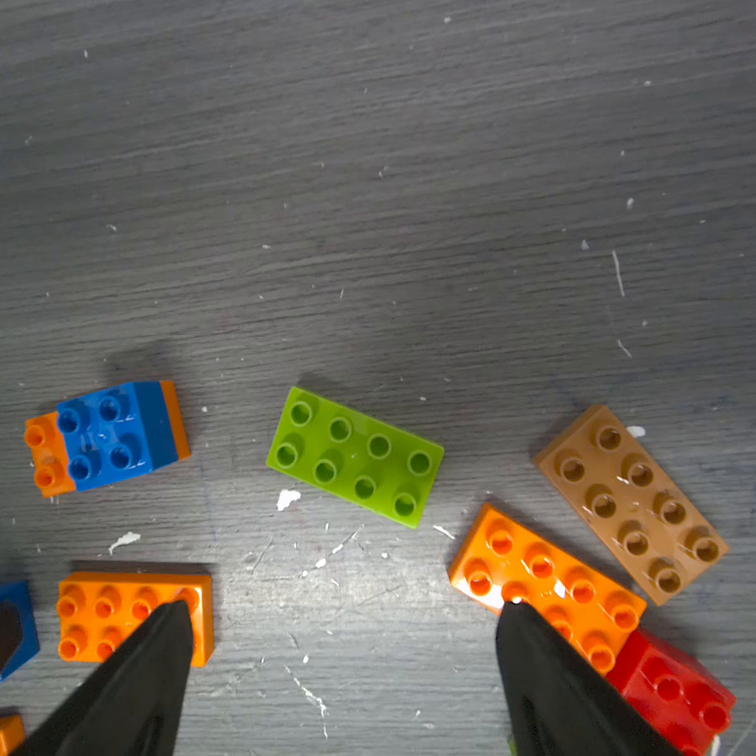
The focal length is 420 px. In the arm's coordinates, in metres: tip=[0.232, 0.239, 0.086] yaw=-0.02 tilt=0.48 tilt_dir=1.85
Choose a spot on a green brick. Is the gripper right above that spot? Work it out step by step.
Green brick: at (354, 455)
Where the gripper would land: (386, 522)
Offset right in the image ~ -0.012 m
Offset up in the image ~ 0.024 m
Image right, in the arm's axes = (cos(yaw), sin(yaw)) = (cos(-0.02), sin(-0.02)) = (1.000, -0.020)
Image up, in the arm's axes = (-sin(yaw), cos(yaw)) = (0.020, 1.000)
Move = offset right * image right + offset up * image up = -0.012 * (1.000, -0.020) + 0.024 * (0.020, 1.000) = (-0.012, 0.024) m
Goal = tip + move = (0.232, 0.239) + (-0.012, 0.024) = (0.220, 0.263) m
Distance to move = sqrt((-0.012)**2 + 0.024**2) = 0.027 m
Lined up (within 0.02 m)? 0.027 >= 0.02, so no
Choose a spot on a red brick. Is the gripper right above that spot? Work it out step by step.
Red brick: at (673, 687)
Where the gripper would land: (386, 522)
Offset right in the image ~ 0.097 m
Offset up in the image ~ -0.044 m
Image right, in the arm's axes = (cos(yaw), sin(yaw)) = (cos(-0.02), sin(-0.02)) = (1.000, -0.020)
Image up, in the arm's axes = (-sin(yaw), cos(yaw)) = (0.020, 1.000)
Move = offset right * image right + offset up * image up = 0.097 * (1.000, -0.020) + (-0.044) * (0.020, 1.000) = (0.096, -0.046) m
Goal = tip + move = (0.232, 0.239) + (0.096, -0.046) = (0.328, 0.193) m
Distance to move = sqrt(0.096**2 + (-0.046)**2) = 0.106 m
Lined up (within 0.02 m)? 0.106 >= 0.02, so no
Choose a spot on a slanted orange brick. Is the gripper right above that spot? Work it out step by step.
Slanted orange brick: at (546, 582)
Where the gripper would land: (386, 522)
Offset right in the image ~ 0.058 m
Offset up in the image ~ -0.018 m
Image right, in the arm's axes = (cos(yaw), sin(yaw)) = (cos(-0.02), sin(-0.02)) = (1.000, -0.020)
Image up, in the arm's axes = (-sin(yaw), cos(yaw)) = (0.020, 1.000)
Move = offset right * image right + offset up * image up = 0.058 * (1.000, -0.020) + (-0.018) * (0.020, 1.000) = (0.058, -0.019) m
Goal = tip + move = (0.232, 0.239) + (0.058, -0.019) = (0.290, 0.220) m
Distance to move = sqrt(0.058**2 + (-0.019)**2) = 0.061 m
Lined up (within 0.02 m)? 0.061 >= 0.02, so no
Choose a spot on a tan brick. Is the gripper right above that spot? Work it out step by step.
Tan brick: at (633, 504)
Where the gripper would land: (386, 522)
Offset right in the image ~ 0.088 m
Offset up in the image ~ 0.010 m
Image right, in the arm's axes = (cos(yaw), sin(yaw)) = (cos(-0.02), sin(-0.02)) = (1.000, -0.020)
Image up, in the arm's axes = (-sin(yaw), cos(yaw)) = (0.020, 1.000)
Move = offset right * image right + offset up * image up = 0.088 * (1.000, -0.020) + 0.010 * (0.020, 1.000) = (0.088, 0.008) m
Goal = tip + move = (0.232, 0.239) + (0.088, 0.008) = (0.320, 0.247) m
Distance to move = sqrt(0.088**2 + 0.008**2) = 0.088 m
Lined up (within 0.02 m)? 0.088 >= 0.02, so no
